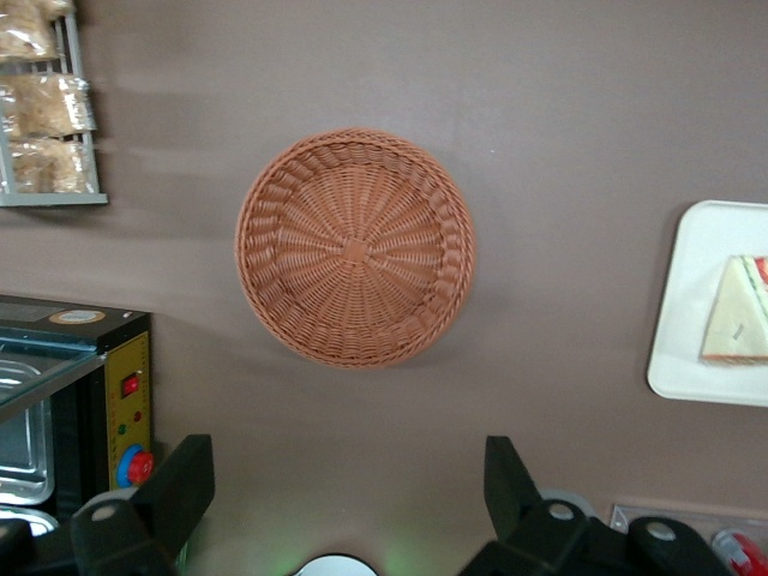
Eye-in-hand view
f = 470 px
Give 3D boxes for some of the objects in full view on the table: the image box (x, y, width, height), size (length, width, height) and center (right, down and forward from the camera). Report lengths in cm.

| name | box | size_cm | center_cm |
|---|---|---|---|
| round wicker basket | [235, 128, 239, 240] | [28.5, 28.4, 5.7] | [-3.5, -4.5, 59.3] |

